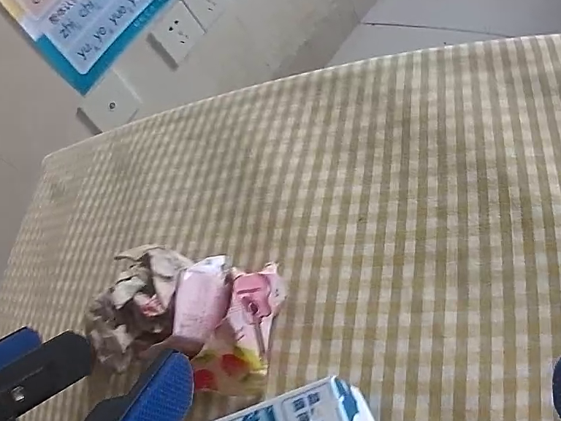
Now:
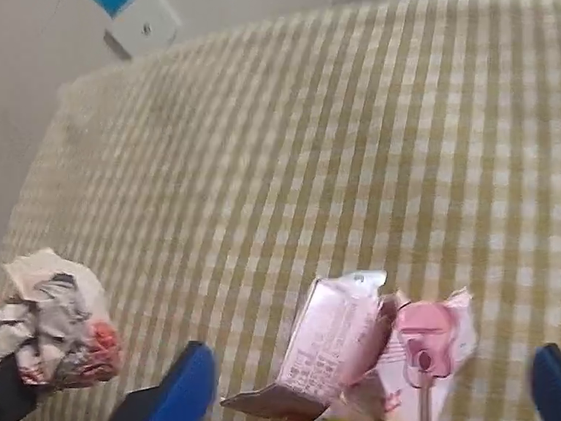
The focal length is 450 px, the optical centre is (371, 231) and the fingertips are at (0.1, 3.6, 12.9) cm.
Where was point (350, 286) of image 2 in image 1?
[204, 268]
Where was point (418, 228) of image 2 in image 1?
[267, 229]
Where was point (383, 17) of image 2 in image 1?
[263, 93]
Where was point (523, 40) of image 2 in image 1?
[349, 98]
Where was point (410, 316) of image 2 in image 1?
[241, 282]
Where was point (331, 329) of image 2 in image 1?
[197, 296]
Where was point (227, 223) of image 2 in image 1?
[160, 240]
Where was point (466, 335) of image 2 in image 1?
[277, 290]
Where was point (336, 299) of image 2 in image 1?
[197, 277]
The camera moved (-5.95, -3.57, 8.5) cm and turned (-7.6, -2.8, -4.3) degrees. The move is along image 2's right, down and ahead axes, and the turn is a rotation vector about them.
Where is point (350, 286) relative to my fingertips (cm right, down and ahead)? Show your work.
In image 1: (204, 268)
Lens distortion: too large to triangulate
Estimated depth ≈ 12.0 cm
Right of the camera = (x - centre x) * depth / focal length = (350 - 371) * 12.0 / 450 = -0.6 cm
Down from the camera = (y - centre y) * depth / focal length = (286 - 231) * 12.0 / 450 = 1.5 cm
From the fingertips = (right, down, depth) - fingertips = (-0.6, 1.5, 12.0) - (0.1, 3.6, 12.9) = (-0.7, -2.1, -0.9) cm
Would the fingertips close on that exact spot? no
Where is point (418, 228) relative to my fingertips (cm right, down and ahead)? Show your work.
In image 1: (267, 229)
Lens distortion: small
With the camera's turn undone = (267, 229) rotated by (7.6, 2.8, 4.3) degrees = (292, 162)
Disparity in x = 292 - 418 = -126 px
Pixels from centre = 292 - 371 = -79 px
Depth = (focal length * move right - pixels from centre * move ahead) / disparity = (450 * (-5.95) - (-79) * 8.5) / (-126) = (-2677.5 - (-671.5)) / (-126) = -2006 / (-126) = 15.9 cm
Right of the camera = (x - centre x) * depth / focal length = (418 - 371) * 15.9 / 450 = 1.7 cm
Down from the camera = (y - centre y) * depth / focal length = (228 - 231) * 15.9 / 450 = -0.1 cm
From the fingertips = (right, down, depth) - fingertips = (1.7, -0.1, 15.9) - (0.1, 3.6, 12.9) = (1.6, -3.7, 3.0) cm
Would the fingertips close on that exact spot? no
